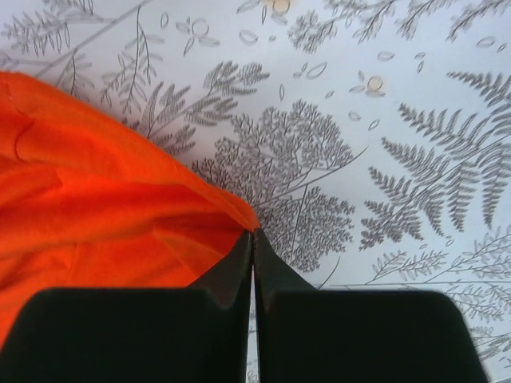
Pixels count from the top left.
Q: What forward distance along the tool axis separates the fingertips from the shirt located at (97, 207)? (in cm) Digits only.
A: 2.7
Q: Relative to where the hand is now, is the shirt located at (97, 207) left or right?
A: left
